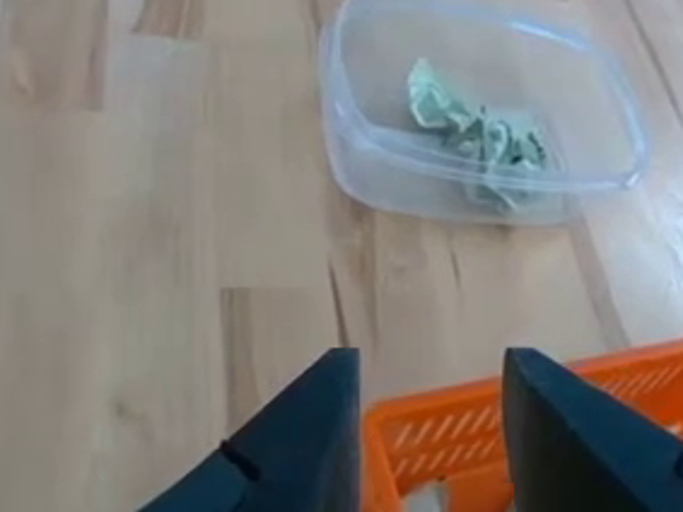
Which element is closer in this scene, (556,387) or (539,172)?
(556,387)

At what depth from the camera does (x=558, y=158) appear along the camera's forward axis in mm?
388

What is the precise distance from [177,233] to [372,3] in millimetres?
132

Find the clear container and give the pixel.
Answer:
(481, 102)

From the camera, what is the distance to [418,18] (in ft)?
1.239

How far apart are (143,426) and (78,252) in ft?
0.228

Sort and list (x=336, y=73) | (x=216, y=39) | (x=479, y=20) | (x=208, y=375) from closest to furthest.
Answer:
(x=208, y=375)
(x=336, y=73)
(x=216, y=39)
(x=479, y=20)

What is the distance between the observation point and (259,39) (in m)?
0.373

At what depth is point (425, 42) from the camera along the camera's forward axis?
0.405 metres

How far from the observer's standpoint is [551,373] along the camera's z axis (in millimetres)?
98

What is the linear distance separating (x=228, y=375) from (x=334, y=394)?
19.4 cm

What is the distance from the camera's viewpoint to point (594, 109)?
16.50 inches

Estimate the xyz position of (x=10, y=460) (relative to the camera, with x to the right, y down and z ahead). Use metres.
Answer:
(-0.100, 0.062, 0.242)

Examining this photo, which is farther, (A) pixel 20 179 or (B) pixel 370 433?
(A) pixel 20 179

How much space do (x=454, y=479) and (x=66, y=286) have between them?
0.151 meters

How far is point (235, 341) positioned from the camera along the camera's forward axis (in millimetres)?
285

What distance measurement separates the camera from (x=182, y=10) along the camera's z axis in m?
0.369

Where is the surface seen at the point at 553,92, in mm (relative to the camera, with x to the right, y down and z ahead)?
(113, -87, 416)
